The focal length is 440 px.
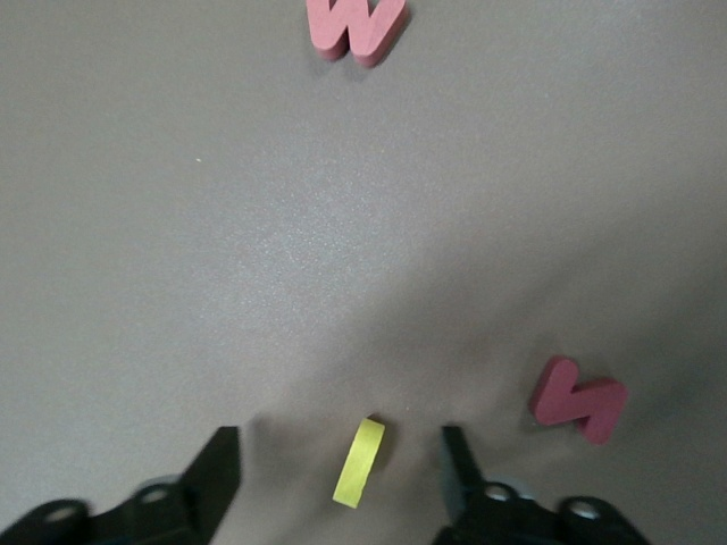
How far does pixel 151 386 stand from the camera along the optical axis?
6.67 inches

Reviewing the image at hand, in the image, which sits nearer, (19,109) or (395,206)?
(395,206)

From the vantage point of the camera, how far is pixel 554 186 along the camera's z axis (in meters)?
0.15

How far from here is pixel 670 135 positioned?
0.469 ft

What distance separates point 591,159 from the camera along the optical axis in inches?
5.77

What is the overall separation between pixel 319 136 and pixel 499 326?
0.304 feet

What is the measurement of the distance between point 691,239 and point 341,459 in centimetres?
14.0

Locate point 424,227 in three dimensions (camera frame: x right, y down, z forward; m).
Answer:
(0.020, -0.017, 0.154)

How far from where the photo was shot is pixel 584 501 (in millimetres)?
102

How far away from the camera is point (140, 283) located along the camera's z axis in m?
0.17

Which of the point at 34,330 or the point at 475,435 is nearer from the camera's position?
the point at 475,435

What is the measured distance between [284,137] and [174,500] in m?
0.12

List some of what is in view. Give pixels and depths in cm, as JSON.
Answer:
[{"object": "yellow letter", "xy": [359, 463], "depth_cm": 14.1}]

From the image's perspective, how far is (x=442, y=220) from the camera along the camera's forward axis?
0.504 feet

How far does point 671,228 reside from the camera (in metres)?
0.14

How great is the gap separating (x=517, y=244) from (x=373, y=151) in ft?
0.20

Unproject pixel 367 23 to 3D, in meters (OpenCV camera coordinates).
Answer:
(0.000, -0.087, 0.149)
